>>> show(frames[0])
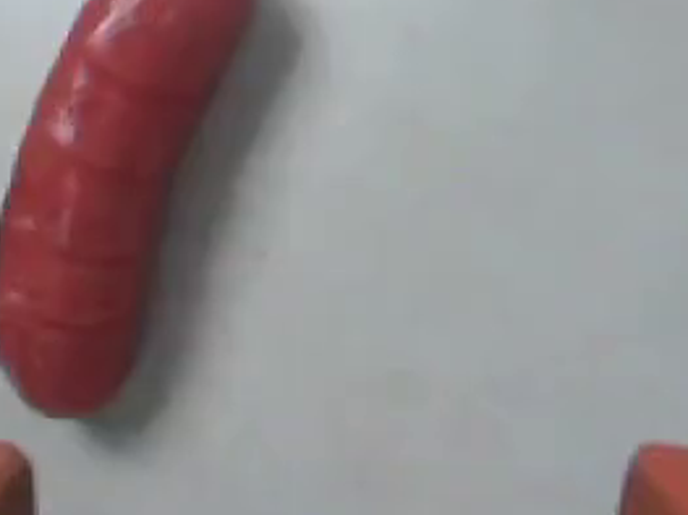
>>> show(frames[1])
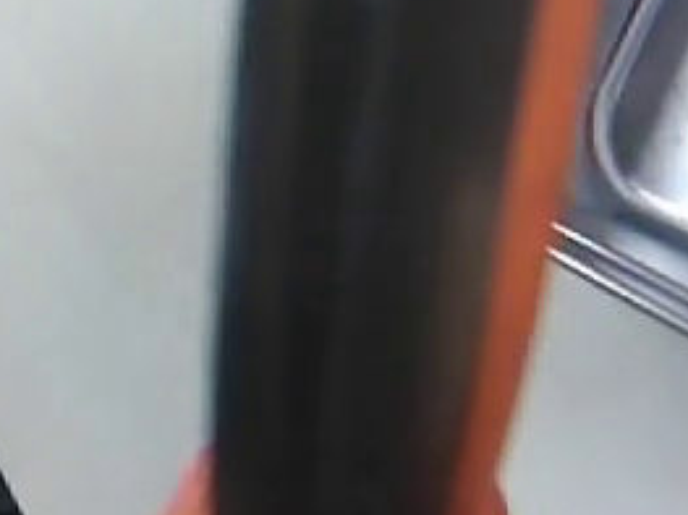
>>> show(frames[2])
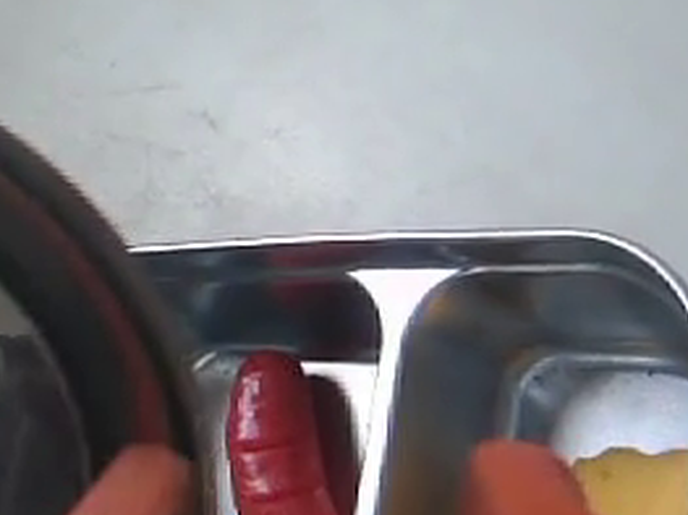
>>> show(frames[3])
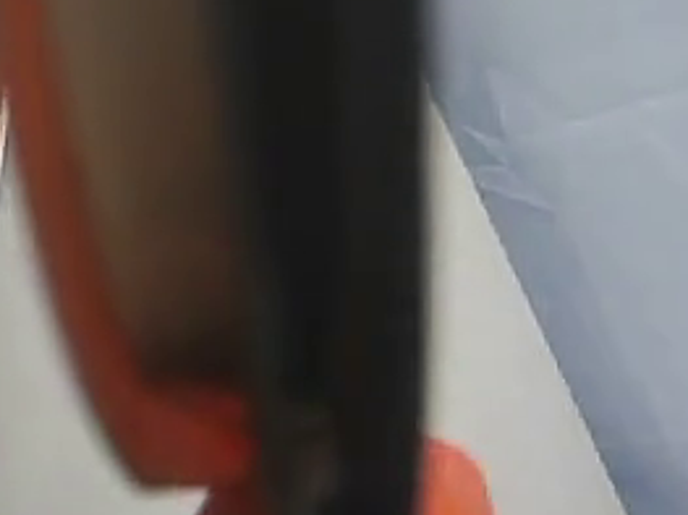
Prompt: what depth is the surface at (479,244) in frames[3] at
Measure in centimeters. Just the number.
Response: 66.3

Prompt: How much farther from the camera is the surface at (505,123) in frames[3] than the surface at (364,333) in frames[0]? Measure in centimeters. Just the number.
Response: 46.1

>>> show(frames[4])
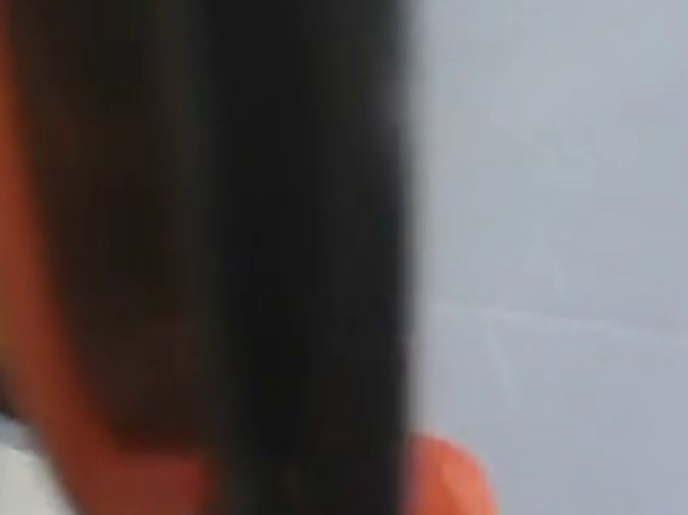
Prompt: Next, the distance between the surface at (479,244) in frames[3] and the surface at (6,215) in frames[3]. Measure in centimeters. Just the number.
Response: 33.8

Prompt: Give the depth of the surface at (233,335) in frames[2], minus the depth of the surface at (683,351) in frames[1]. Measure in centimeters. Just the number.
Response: 9.6

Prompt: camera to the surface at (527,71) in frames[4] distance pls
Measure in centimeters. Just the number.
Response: 60.7

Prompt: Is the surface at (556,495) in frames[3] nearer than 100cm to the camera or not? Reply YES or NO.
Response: YES

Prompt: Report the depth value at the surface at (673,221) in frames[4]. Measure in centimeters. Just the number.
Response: 62.4

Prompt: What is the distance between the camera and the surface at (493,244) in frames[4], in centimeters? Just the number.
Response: 65.1

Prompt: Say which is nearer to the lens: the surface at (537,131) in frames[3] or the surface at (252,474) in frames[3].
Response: surface at (252,474) in frames[3]

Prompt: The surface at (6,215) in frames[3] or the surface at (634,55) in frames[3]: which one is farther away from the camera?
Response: surface at (634,55) in frames[3]

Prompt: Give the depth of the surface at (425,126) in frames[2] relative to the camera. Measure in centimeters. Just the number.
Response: 41.5

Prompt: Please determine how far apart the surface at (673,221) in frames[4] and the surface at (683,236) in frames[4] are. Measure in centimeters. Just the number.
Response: 1.0

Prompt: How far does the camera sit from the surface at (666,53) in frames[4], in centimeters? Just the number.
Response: 58.9

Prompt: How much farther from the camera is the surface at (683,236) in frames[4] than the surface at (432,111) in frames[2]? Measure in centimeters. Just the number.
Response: 21.1

